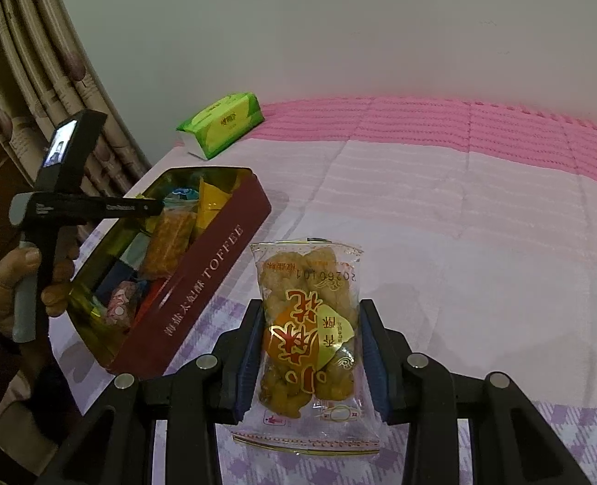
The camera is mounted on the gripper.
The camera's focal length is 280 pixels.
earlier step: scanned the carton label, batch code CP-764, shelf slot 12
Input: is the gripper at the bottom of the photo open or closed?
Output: it's partly open, with its jaws on either side of a packet.
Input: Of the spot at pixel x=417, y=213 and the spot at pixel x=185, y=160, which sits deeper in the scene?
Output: I'd go with the spot at pixel x=185, y=160.
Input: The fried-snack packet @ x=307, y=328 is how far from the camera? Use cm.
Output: I'd say 10.5 cm.
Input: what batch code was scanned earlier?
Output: CP-764
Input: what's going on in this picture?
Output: a black gripper has a clear snack packet between its jaws over a covered table, with an open box of packets and a hand holding another device on the left.
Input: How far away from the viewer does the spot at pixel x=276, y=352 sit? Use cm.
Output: It's about 10.1 cm away.
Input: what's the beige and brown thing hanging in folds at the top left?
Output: a curtain
